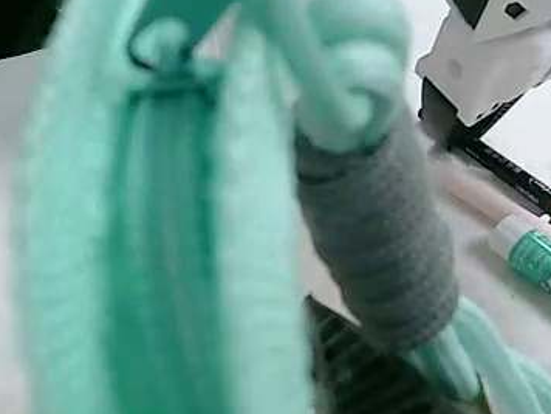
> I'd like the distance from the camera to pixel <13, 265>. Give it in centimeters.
38.5 centimeters
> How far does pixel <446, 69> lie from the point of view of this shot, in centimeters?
34.0 centimeters
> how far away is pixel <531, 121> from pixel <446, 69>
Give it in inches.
4.9 inches
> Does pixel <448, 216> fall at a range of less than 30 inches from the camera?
Yes
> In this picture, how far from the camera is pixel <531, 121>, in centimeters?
43.7 centimeters
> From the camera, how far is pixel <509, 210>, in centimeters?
37.5 centimeters
